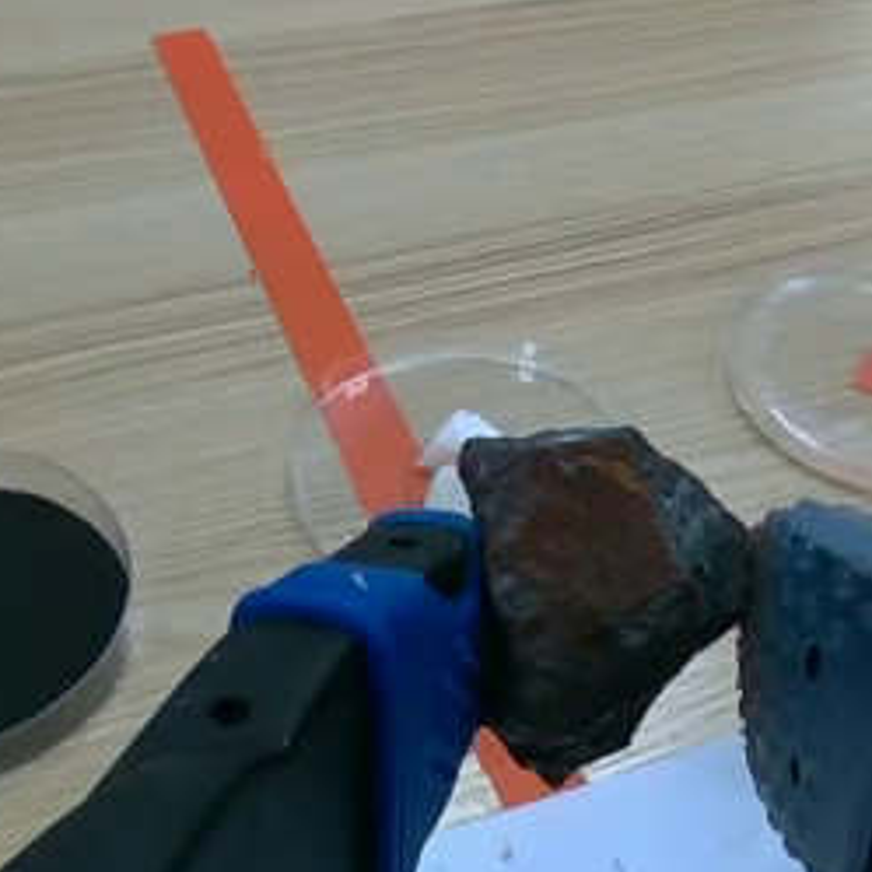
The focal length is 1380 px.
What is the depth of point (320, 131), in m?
0.446
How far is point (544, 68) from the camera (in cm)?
48.2
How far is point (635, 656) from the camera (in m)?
0.127
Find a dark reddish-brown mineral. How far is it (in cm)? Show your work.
Location: (614, 565)
Opposite edges: (490, 612), (752, 587)
Apparent span = sqrt((752 - 490)^2 + (612 - 587)^2) = 263 px
Actual span ≈ 2.4 cm
Depth = focal length * actual span / apparent span = 1380 * 2.4 / 263 = 12.6 cm
